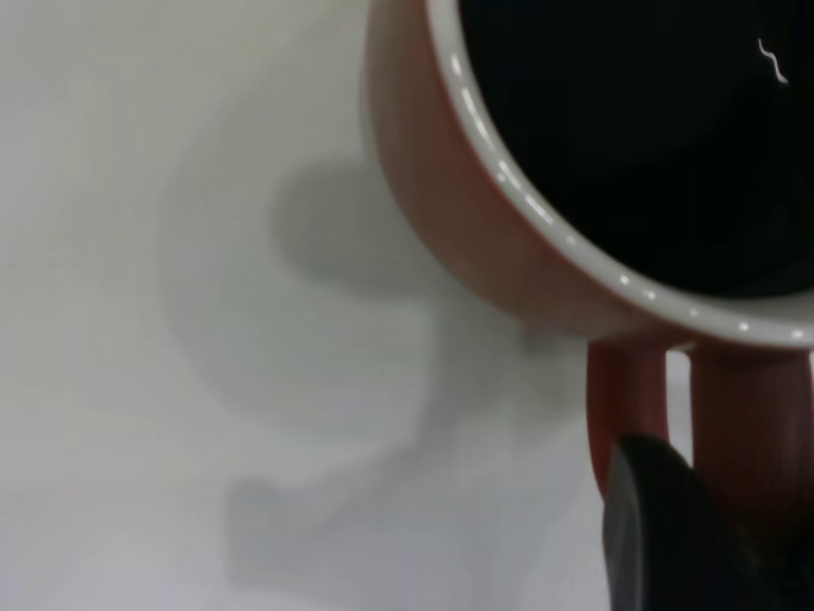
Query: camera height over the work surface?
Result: The camera is at 18.4 cm.
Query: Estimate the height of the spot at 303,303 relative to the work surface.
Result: Its height is 0.0 cm.
